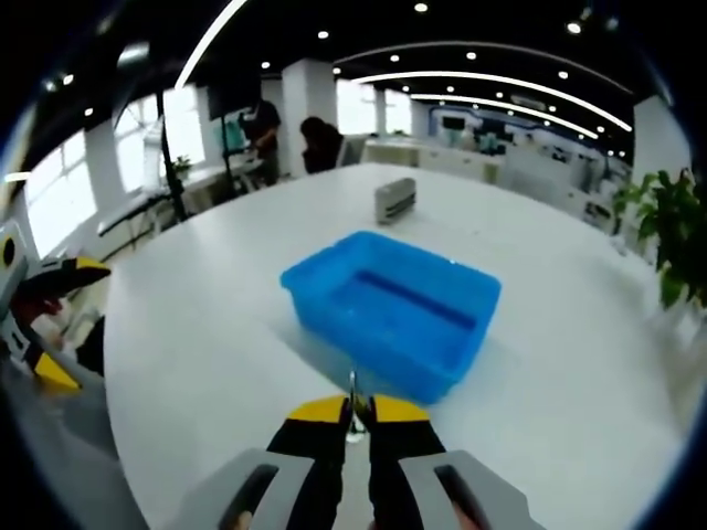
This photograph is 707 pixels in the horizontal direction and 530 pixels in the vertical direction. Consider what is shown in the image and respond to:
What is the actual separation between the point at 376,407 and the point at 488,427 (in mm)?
118

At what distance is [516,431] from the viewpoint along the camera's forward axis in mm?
124

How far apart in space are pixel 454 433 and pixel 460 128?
537.0 cm

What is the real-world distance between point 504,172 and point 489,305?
1394mm

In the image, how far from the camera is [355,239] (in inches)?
10.29

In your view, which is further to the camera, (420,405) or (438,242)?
(438,242)

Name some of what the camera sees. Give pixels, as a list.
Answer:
- tweezers [351, 387]

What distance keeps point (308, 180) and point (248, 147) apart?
1122 millimetres

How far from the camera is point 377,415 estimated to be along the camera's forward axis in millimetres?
83

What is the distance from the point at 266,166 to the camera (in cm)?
212.2

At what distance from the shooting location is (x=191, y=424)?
131mm

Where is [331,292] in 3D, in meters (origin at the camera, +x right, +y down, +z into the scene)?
(-0.028, 0.013, 0.260)

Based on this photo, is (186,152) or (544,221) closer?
(544,221)

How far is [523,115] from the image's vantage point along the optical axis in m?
3.208

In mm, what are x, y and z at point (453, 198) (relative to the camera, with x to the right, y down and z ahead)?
(267, -230, 585)

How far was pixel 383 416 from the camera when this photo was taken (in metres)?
0.083

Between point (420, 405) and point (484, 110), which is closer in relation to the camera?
point (420, 405)

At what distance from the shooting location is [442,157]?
218.3cm
